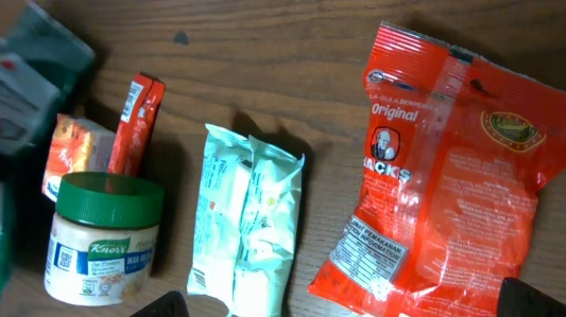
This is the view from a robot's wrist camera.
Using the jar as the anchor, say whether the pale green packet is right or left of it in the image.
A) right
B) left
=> A
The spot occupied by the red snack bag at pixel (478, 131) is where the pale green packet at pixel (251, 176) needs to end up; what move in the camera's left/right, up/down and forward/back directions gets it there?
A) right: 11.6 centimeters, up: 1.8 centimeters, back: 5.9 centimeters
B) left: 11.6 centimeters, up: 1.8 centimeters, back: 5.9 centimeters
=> A
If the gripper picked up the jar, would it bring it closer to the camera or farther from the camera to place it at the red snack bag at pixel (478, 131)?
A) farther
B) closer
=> B
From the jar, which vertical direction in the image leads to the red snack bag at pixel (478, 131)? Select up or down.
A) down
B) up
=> B
